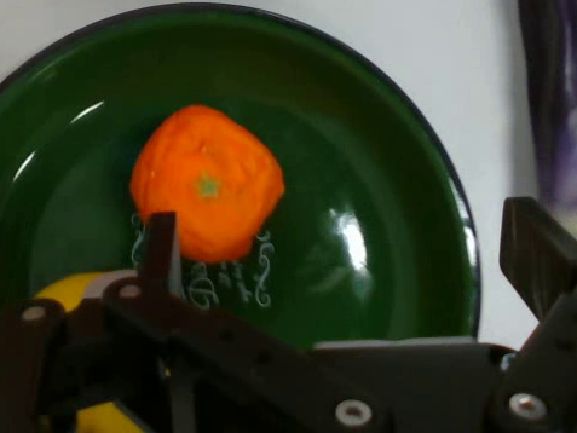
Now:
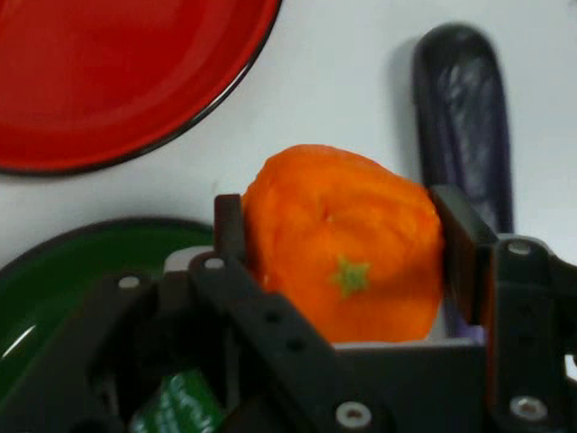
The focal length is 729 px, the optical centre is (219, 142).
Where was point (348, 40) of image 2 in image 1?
out of view
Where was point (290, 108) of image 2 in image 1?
out of view
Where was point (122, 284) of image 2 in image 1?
on the gripper
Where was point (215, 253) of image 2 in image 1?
on the gripper
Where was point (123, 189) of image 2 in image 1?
out of view
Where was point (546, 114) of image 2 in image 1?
out of view
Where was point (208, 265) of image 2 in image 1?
on the gripper
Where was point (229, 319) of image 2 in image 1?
on the gripper
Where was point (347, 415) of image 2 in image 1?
on the gripper
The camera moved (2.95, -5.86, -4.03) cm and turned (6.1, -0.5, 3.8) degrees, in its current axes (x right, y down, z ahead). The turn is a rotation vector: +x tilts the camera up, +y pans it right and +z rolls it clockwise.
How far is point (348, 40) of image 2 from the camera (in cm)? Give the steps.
Match in image 1: out of view, so can't triangulate
Depth ≈ 39.9 cm
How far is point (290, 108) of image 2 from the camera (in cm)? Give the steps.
Match in image 1: out of view, so can't triangulate
Depth ≈ 39.0 cm
